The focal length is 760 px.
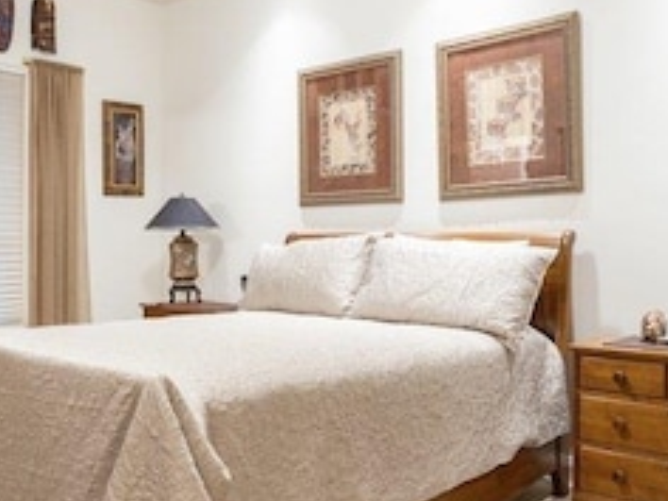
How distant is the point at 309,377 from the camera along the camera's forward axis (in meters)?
2.05

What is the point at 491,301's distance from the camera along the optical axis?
300 cm

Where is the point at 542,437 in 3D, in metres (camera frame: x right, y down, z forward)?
(0.83, 0.76, 3.09)

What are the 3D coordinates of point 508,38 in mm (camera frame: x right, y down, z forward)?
(815, -1004, 3682)

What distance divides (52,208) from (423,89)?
2374 millimetres

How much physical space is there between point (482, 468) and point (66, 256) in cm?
307

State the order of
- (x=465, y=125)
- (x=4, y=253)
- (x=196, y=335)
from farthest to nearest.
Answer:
(x=4, y=253)
(x=465, y=125)
(x=196, y=335)

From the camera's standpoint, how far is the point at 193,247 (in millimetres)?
4873

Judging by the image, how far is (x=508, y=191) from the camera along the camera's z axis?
145 inches

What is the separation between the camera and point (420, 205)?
4.02 metres

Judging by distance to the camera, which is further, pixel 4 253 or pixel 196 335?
pixel 4 253

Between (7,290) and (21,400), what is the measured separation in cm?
284

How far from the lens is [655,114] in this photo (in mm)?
3289

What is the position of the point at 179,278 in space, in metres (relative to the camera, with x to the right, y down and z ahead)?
(-1.01, 0.19, 4.81)

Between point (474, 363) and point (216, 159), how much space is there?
2.85 metres

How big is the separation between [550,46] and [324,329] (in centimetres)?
172

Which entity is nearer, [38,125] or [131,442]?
[131,442]

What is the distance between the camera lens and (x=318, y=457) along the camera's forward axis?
201cm

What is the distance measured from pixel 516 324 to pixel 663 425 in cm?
62

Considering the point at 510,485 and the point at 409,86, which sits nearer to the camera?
the point at 510,485

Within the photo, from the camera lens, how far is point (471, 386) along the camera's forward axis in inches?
105

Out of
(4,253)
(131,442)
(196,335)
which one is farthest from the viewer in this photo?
(4,253)

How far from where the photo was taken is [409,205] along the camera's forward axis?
13.3 ft
